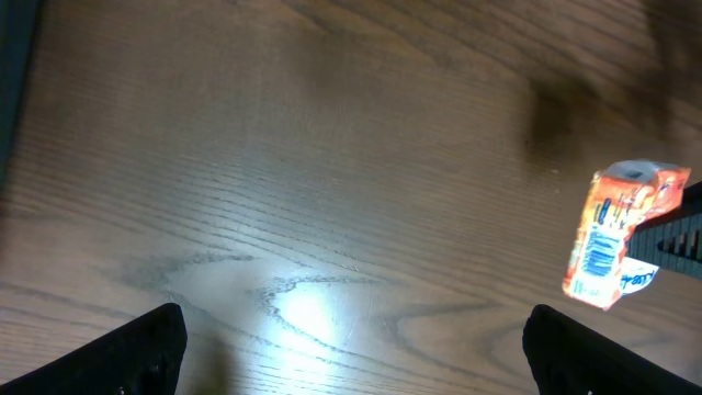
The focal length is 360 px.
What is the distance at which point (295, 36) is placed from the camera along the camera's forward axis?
0.831 feet

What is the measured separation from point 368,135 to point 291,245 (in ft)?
0.349

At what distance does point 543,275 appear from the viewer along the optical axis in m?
0.321

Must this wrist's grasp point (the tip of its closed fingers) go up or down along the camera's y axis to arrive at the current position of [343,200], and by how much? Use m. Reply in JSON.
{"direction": "up", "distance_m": 0.032}

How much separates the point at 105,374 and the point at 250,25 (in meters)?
0.239

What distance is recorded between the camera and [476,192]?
0.296 meters

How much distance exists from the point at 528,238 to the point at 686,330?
0.688ft

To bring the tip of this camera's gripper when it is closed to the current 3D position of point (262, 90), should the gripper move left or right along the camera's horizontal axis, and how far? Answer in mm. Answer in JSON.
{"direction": "left", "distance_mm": 65}

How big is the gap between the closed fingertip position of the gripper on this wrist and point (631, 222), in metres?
0.172

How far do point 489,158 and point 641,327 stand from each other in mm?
241

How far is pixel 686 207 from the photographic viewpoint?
0.181m

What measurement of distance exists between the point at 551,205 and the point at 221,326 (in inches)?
11.77

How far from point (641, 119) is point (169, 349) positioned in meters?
0.373

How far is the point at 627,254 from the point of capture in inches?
7.38

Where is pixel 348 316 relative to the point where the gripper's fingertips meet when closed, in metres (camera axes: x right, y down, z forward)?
(-0.003, 0.068, 0.213)

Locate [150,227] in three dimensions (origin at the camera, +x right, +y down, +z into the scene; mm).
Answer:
(-155, 22, 271)

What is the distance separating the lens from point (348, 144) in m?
0.275

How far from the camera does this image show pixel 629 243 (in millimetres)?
186

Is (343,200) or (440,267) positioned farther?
(440,267)

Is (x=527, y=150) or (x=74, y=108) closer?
(x=74, y=108)

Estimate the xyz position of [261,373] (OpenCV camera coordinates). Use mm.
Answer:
(-80, 153, 310)

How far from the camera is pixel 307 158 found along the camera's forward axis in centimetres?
27.4

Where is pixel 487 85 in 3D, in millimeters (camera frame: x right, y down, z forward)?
(105, -88, 277)

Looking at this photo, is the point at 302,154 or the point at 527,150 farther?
the point at 527,150

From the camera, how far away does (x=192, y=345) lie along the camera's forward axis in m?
0.297
